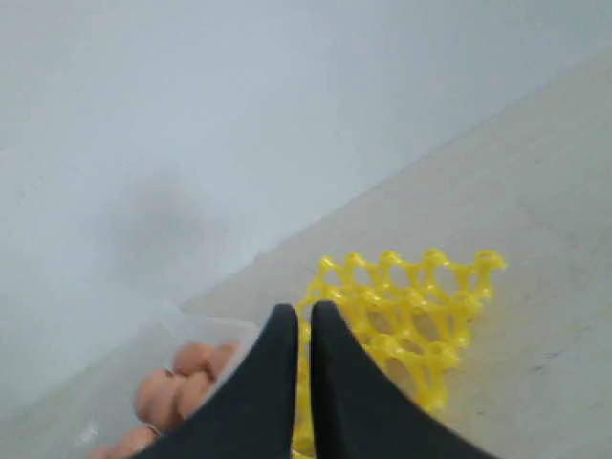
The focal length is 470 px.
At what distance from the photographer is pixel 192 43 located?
60.7 centimetres

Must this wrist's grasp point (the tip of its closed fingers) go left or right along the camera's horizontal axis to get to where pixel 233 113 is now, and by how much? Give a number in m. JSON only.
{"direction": "left", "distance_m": 0.096}

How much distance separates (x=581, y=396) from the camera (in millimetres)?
273

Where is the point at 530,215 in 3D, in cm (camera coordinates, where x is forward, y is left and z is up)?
(43.3, -20.6, -0.6)

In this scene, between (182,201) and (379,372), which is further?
(182,201)

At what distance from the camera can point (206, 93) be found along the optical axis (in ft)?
2.08

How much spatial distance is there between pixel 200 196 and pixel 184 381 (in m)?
0.28

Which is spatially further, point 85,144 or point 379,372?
point 85,144

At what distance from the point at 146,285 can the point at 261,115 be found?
0.34 meters

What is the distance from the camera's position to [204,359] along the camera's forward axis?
0.53m

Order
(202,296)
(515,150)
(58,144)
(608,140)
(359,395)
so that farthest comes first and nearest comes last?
(202,296) → (58,144) → (515,150) → (608,140) → (359,395)

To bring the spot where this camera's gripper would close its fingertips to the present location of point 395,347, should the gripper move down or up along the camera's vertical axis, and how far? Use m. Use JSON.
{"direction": "down", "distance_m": 0.072}

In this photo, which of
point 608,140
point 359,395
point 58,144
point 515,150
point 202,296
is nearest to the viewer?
point 359,395

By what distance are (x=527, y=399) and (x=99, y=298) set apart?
0.67m

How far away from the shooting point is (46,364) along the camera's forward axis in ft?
2.71

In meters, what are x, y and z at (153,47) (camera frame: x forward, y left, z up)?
(0.608, 0.194, 0.207)

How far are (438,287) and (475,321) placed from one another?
0.145ft

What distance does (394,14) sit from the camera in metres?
0.60

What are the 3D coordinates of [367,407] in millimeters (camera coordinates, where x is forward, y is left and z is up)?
(73, -10, -31)

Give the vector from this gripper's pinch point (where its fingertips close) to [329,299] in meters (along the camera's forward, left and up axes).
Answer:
(0.338, -0.025, -0.056)

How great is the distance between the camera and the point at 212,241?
728 mm

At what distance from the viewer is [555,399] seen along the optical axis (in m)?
0.28

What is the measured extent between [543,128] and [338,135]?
254mm

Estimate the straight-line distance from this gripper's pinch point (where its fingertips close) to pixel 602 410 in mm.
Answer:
229

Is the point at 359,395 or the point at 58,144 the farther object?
the point at 58,144

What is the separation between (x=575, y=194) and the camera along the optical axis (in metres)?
0.42

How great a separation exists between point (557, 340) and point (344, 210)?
411 mm
